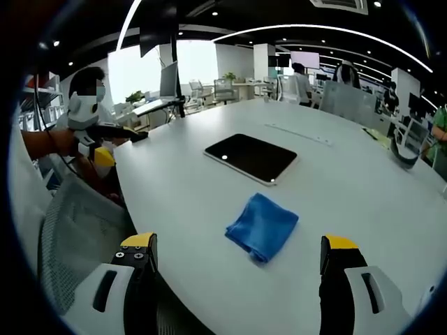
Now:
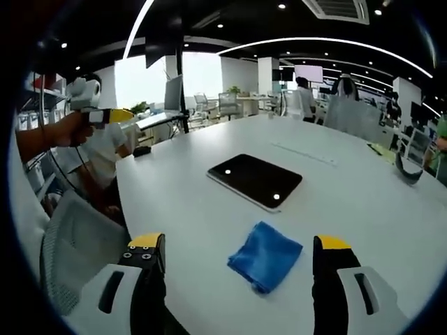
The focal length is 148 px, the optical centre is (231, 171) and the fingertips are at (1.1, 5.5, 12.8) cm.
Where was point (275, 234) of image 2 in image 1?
[271, 205]
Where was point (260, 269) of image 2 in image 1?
[257, 238]
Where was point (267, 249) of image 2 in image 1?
[264, 220]
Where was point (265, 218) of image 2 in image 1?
[261, 190]
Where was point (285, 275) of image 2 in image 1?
[282, 244]
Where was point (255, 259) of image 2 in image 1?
[253, 229]
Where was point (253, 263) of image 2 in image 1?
[251, 233]
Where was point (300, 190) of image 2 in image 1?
[295, 167]
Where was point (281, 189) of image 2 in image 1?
[277, 165]
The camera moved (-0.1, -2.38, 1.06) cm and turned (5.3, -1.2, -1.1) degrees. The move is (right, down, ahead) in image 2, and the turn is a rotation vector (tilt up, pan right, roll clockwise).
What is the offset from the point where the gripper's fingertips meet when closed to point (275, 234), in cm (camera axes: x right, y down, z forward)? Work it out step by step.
Same point in image 1: (271, 205)
Lens distortion: too large to triangulate
Estimated depth ~ 21.6 cm
Right of the camera ~ 7.0 cm
Down from the camera ~ 10.3 cm
From the fingertips = (right, down, depth) - fingertips = (7.0, 10.3, 21.6) - (1.1, 5.5, 12.8) = (5.9, 4.8, 8.8) cm
Would the fingertips close on that exact spot? no
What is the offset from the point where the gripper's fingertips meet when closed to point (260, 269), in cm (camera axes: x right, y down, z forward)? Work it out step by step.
Same point in image 1: (257, 238)
Lens distortion: too large to triangulate
Estimated depth ~ 17.1 cm
Right of the camera ~ 3.9 cm
Down from the camera ~ 13.7 cm
From the fingertips = (right, down, depth) - fingertips = (3.9, 13.7, 17.1) - (1.1, 5.5, 12.8) = (2.8, 8.2, 4.3) cm
Would the fingertips close on that exact spot? no
